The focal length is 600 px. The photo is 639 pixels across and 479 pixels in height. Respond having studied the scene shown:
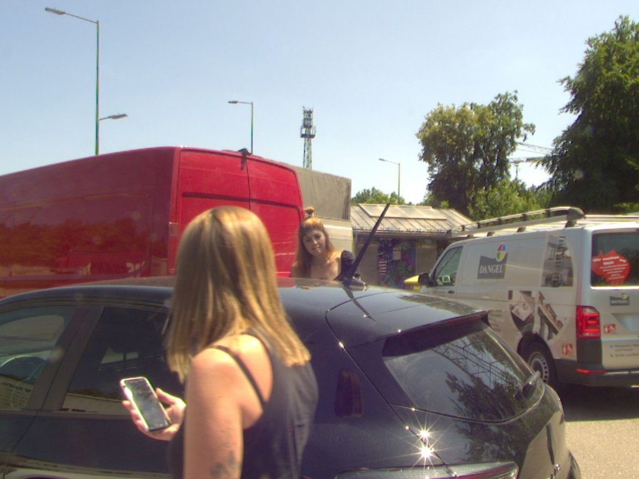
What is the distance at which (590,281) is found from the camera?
5905mm

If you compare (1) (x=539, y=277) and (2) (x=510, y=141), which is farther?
(2) (x=510, y=141)

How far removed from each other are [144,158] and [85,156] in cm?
89

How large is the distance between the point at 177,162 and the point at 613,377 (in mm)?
4551

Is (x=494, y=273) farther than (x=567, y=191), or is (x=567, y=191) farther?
(x=567, y=191)

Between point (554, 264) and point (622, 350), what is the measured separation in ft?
3.75

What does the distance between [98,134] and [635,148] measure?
141 feet

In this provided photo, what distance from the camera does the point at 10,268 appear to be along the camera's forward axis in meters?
6.52

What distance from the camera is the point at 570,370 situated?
19.9 feet

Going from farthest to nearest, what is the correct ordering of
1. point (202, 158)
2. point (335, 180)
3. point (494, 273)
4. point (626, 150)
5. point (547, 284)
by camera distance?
point (626, 150), point (335, 180), point (494, 273), point (547, 284), point (202, 158)

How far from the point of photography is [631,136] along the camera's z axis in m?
49.1

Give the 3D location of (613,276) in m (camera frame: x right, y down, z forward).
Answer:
(2.97, 0.35, 5.89)

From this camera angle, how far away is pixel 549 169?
52.0 meters

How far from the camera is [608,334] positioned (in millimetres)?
5781

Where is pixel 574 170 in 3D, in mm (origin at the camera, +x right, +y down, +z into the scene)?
(21264, -5503, 49079)

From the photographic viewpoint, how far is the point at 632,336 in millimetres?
5821

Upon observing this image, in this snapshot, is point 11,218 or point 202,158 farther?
point 11,218

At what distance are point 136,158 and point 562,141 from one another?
52155 mm

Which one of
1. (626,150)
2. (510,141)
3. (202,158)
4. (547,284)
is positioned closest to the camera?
(202,158)

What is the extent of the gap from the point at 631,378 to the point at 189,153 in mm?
4637

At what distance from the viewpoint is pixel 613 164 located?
160 ft

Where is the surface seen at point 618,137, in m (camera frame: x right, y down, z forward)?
(25.96, -8.54, 51.10)

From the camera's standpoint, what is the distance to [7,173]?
6936 millimetres
